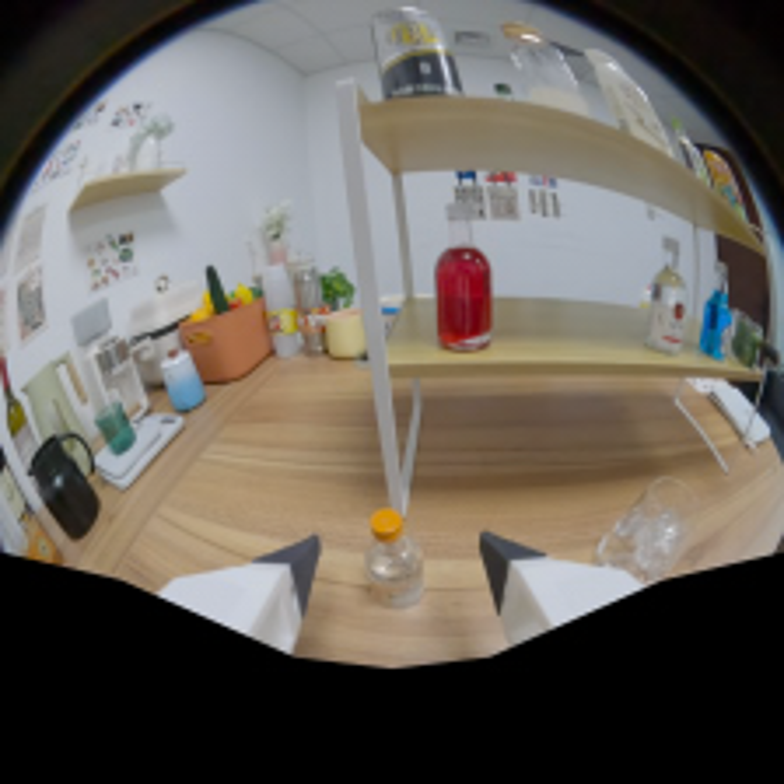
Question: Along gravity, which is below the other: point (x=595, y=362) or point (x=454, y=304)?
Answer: Point (x=595, y=362) is lower.

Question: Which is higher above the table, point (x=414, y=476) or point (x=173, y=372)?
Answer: It's point (x=173, y=372).

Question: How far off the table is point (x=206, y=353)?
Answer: It's 7.9 cm up.

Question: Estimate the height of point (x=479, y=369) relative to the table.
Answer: It's 15.5 cm up.

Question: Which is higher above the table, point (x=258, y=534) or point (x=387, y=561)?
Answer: It's point (x=387, y=561).

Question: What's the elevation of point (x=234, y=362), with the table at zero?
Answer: It's 4.6 cm up.

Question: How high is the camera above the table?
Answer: The camera is at 23.8 cm.

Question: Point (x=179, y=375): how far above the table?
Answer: Its height is 7.9 cm.

